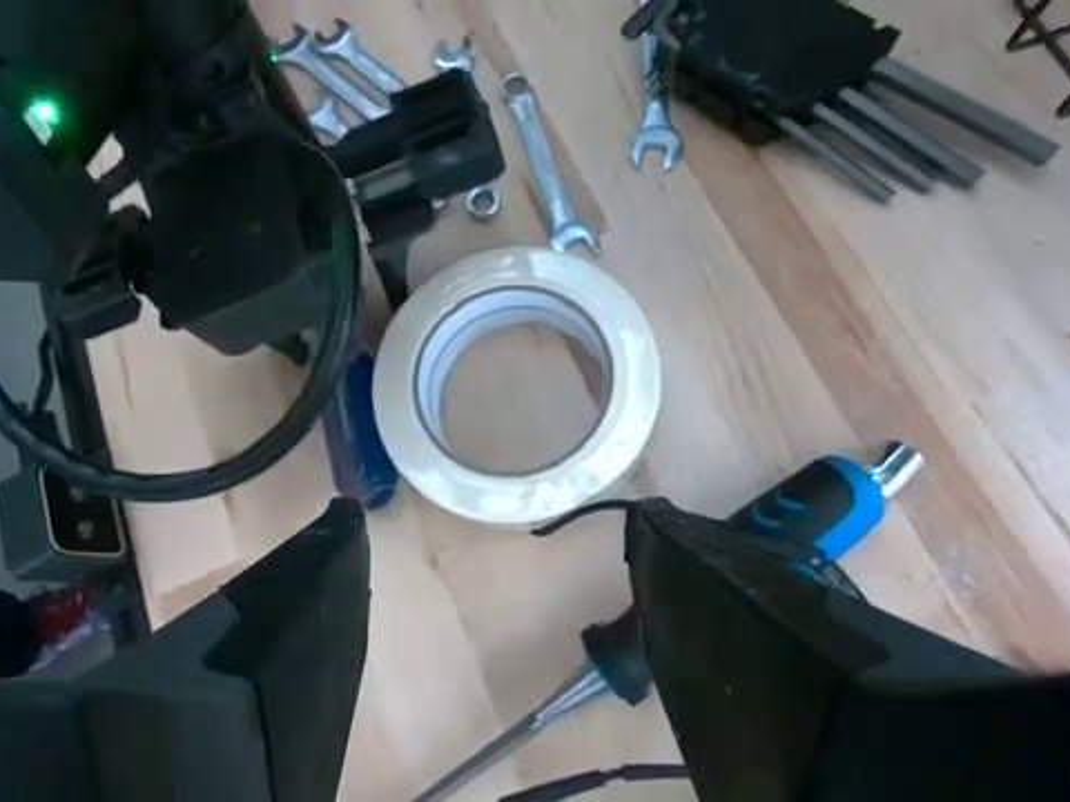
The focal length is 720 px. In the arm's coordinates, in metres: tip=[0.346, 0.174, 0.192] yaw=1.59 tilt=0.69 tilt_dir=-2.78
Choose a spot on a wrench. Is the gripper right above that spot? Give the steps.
Wrench: at (571, 232)
Spot straight below the gripper: (597, 584)
Error right in the picture ≈ -0.001 m
Error up in the picture ≈ 0.159 m
Picture right, in the arm's axes = (cos(yaw), sin(yaw)) = (cos(1.59), sin(1.59)) = (-0.019, 1.000)
Picture up, in the arm's axes = (-sin(yaw), cos(yaw)) = (-1.000, -0.019)
Move = error right × picture right + error up × picture up = -0.001 × (-0.019, 1.000) + 0.159 × (-1.000, -0.019) = (-0.159, -0.004) m
Target = tip + move = (0.346, 0.174) + (-0.159, -0.004) = (0.187, 0.170) m
Length of the move = √((-0.159)² + (-0.004)²) = 0.159 m
Lined up (within 0.02 m)? 0.159 ≥ 0.02, so no
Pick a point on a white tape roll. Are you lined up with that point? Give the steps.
White tape roll: at (518, 286)
Spot straight below the gripper: (597, 584)
Error right in the picture ≈ -0.023 m
Error up in the picture ≈ 0.119 m
Picture right, in the arm's axes = (cos(yaw), sin(yaw)) = (cos(1.59), sin(1.59)) = (-0.019, 1.000)
Picture up, in the arm's axes = (-sin(yaw), cos(yaw)) = (-1.000, -0.019)
Move = error right × picture right + error up × picture up = -0.023 × (-0.019, 1.000) + 0.119 × (-1.000, -0.019) = (-0.119, -0.025) m
Target = tip + move = (0.346, 0.174) + (-0.119, -0.025) = (0.227, 0.149) m
Length of the move = √((-0.119)² + (-0.025)²) = 0.122 m
Lined up (within 0.02 m)? 0.122 ≥ 0.02, so no
